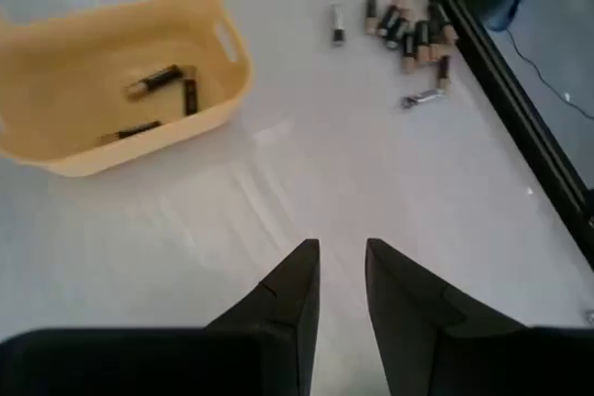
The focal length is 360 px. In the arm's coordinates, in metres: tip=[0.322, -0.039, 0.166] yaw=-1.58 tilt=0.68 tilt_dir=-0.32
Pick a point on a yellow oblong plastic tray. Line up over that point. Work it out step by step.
Yellow oblong plastic tray: pixel (50, 69)
Spot straight below the gripper: (271, 284)
Offset right in the image ≈ -0.166 m
Offset up in the image ≈ 0.143 m
Image right, in the arm's axes = (cos(yaw), sin(yaw)) = (cos(-1.58), sin(-1.58)) = (-0.009, -1.000)
Image up, in the arm's axes = (-sin(yaw), cos(yaw)) = (1.000, -0.009)
Move = offset right × image right + offset up × image up = -0.166 × (-0.009, -1.000) + 0.143 × (1.000, -0.009) = (0.144, 0.165) m
New position = tip + move = (0.322, -0.039) + (0.144, 0.165) = (0.466, 0.126) m
Distance to move = √(0.144² + 0.165²) = 0.219 m
Lined up before moving (within 0.02 m)? 0.219 ≥ 0.02, so no
